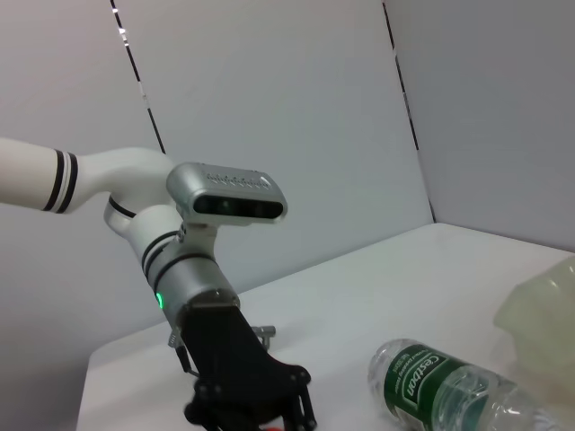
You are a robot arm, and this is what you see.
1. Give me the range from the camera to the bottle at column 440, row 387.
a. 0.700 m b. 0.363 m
b
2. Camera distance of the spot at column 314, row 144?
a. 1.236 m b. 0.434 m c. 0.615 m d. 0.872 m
d
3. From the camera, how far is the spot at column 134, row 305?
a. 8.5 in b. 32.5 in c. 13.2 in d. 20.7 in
b
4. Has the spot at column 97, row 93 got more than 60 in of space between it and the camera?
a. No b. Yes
a
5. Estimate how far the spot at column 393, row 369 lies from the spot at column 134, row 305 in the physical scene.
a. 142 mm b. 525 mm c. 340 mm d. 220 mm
b
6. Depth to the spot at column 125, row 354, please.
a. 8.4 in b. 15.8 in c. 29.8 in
c
